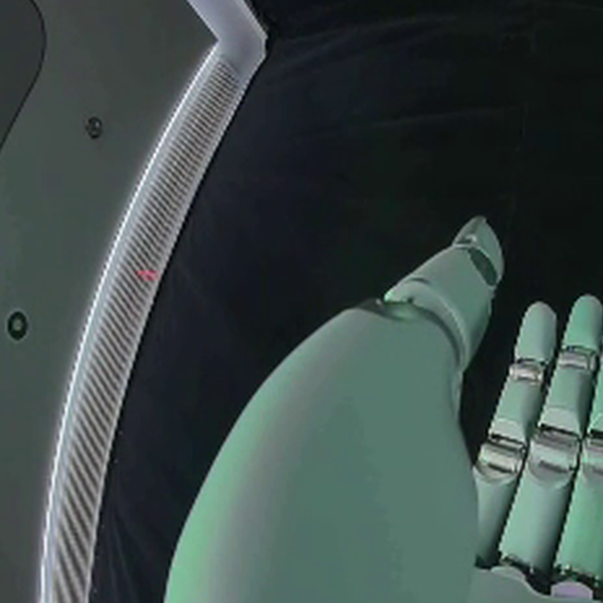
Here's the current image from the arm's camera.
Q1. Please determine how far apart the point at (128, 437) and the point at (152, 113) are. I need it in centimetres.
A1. 104

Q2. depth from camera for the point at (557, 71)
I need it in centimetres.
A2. 68

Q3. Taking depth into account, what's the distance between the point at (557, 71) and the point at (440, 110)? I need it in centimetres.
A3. 33

